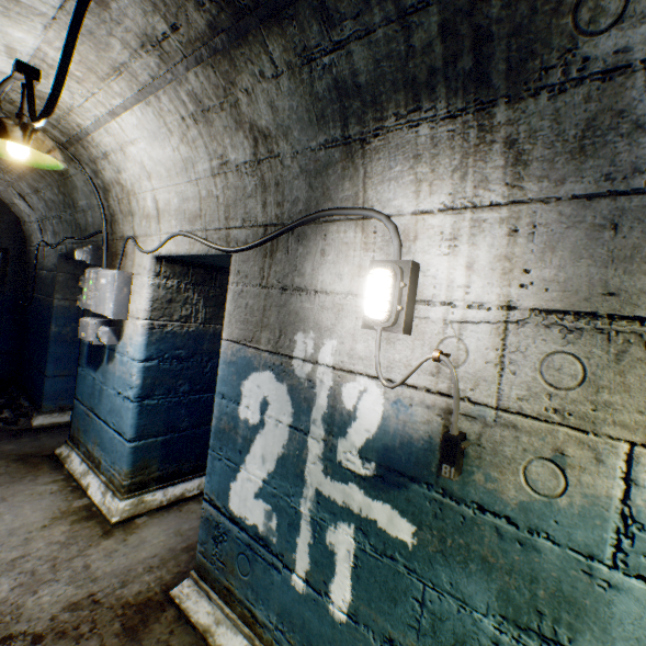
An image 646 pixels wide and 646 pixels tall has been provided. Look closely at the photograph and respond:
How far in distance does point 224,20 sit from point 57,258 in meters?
4.23

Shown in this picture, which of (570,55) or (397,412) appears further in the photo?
(397,412)

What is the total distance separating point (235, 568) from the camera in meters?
1.93

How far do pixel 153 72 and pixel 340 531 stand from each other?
2446mm

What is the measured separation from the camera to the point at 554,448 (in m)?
1.03

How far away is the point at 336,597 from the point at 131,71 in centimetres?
279

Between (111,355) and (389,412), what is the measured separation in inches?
111

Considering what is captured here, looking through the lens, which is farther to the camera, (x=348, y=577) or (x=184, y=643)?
(x=184, y=643)

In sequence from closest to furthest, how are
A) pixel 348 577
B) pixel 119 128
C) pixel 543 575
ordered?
pixel 543 575 < pixel 348 577 < pixel 119 128

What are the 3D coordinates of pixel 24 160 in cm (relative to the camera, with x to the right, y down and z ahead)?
(-191, -104, 228)

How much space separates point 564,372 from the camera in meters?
1.03

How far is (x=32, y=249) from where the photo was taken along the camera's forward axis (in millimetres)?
5258

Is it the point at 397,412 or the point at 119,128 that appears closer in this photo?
the point at 397,412

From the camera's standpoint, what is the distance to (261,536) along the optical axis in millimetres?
1816

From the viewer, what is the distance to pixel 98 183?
3154mm

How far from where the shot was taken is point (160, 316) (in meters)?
2.93

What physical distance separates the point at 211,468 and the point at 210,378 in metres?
1.34

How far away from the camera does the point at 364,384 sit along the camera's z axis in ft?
4.83

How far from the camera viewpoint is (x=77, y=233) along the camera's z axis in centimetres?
391

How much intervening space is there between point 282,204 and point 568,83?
1.23 meters

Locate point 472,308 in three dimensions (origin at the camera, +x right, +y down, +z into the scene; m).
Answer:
(0.52, -0.05, 1.21)

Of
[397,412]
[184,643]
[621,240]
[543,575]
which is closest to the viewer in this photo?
[621,240]

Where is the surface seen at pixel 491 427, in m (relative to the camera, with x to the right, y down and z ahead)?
(0.56, 0.34, 1.15)
